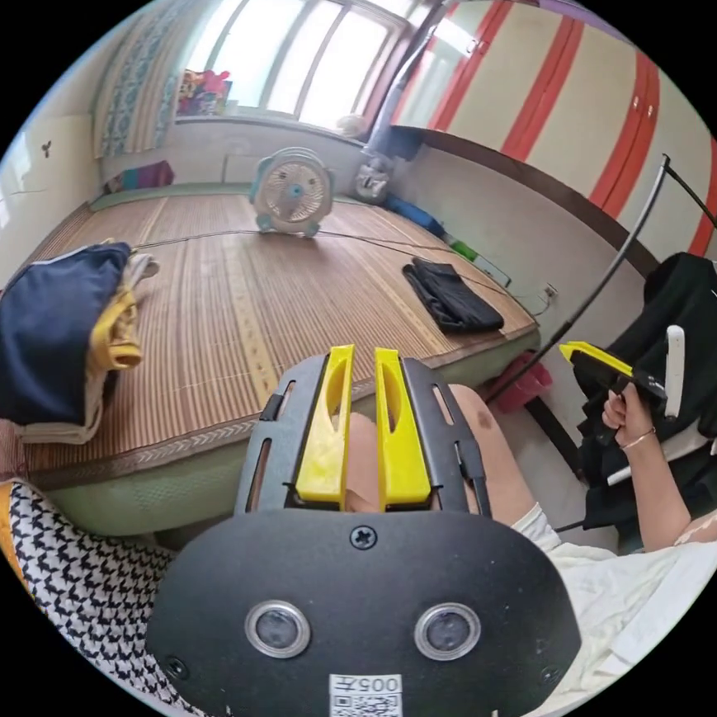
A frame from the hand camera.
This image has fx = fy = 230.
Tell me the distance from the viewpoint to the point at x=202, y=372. 364 millimeters
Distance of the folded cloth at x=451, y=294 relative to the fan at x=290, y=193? 725 millimeters
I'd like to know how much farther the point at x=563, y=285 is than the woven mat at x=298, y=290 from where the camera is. 500 millimeters
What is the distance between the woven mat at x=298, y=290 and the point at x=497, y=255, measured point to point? 1548 millimeters
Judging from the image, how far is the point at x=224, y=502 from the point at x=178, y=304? 427 millimeters
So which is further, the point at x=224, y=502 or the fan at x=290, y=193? the fan at x=290, y=193
